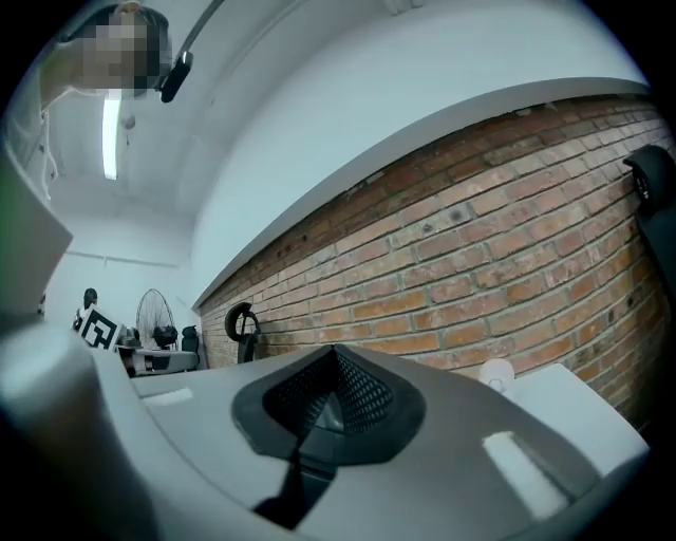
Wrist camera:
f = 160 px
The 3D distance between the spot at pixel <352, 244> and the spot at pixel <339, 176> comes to 0.223m.
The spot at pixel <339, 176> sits 0.454m from the camera.
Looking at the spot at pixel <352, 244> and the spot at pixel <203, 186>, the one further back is the spot at pixel <203, 186>.
